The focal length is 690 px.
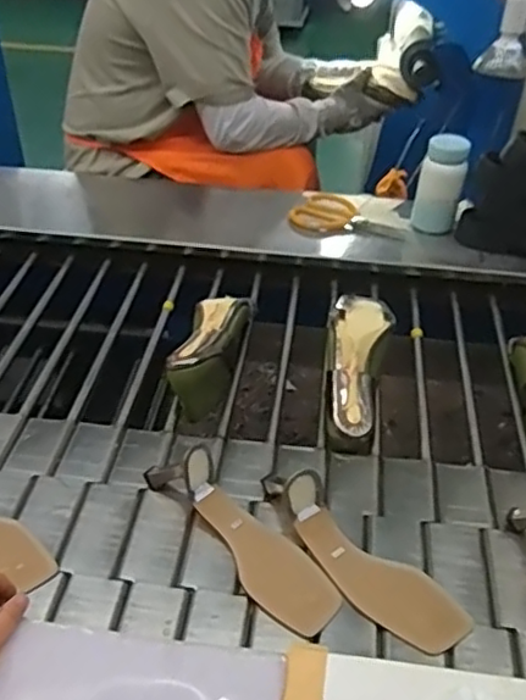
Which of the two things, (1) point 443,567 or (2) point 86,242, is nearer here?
(1) point 443,567

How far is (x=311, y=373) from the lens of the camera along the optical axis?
1208 mm

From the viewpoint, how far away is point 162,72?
4.313ft

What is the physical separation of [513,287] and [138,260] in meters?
0.598

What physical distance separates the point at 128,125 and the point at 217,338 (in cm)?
65.3

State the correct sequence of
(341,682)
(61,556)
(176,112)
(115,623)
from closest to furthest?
(341,682) → (115,623) → (61,556) → (176,112)

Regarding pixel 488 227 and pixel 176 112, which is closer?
pixel 488 227

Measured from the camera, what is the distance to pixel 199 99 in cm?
128.8

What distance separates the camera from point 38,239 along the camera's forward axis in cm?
117.3

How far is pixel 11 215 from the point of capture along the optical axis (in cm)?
124.7

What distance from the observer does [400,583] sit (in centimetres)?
66.9

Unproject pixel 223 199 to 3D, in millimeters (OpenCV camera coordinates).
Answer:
(-74, -275, 1336)

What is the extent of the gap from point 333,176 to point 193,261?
25.99 inches

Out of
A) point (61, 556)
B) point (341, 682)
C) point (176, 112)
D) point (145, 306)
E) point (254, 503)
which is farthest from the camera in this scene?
point (176, 112)

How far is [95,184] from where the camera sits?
4.591 ft

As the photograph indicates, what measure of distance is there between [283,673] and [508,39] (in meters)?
1.052

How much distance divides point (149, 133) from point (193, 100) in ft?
0.383

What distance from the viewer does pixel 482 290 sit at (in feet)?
3.643

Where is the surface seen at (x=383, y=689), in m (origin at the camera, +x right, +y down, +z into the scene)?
(0.098, 0.276, 0.530)

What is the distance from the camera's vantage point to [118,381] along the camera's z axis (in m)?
0.979

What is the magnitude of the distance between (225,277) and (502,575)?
63.8 cm

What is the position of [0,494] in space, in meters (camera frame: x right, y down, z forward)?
(-0.294, 0.162, 0.748)

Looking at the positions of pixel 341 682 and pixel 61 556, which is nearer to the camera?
pixel 341 682
